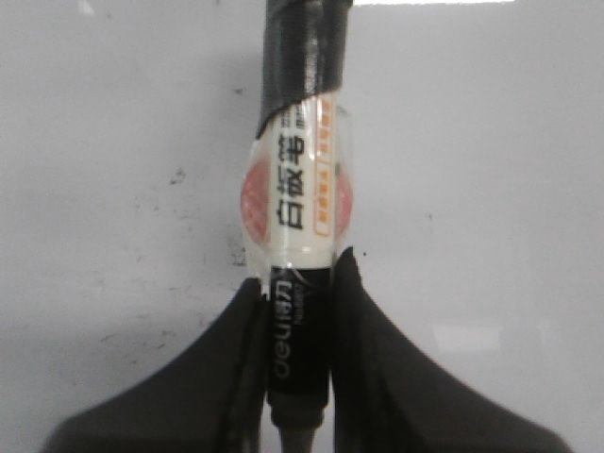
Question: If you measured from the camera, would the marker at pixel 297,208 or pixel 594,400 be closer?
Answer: The marker at pixel 297,208

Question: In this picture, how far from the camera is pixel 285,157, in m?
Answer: ~0.109 m

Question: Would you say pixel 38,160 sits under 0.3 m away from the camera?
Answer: Yes

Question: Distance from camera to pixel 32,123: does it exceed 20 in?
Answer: No

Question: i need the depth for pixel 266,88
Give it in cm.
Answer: ~11.2 cm

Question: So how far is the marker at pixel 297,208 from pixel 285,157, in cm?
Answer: ~1.2 cm

